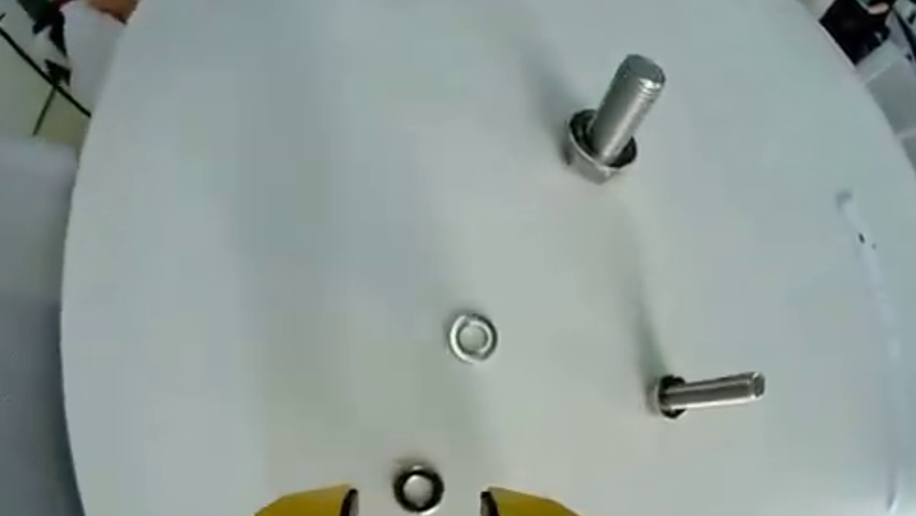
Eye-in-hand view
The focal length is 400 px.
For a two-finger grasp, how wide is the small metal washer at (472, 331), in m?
0.019 metres
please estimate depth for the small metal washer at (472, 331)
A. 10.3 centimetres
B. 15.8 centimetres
B
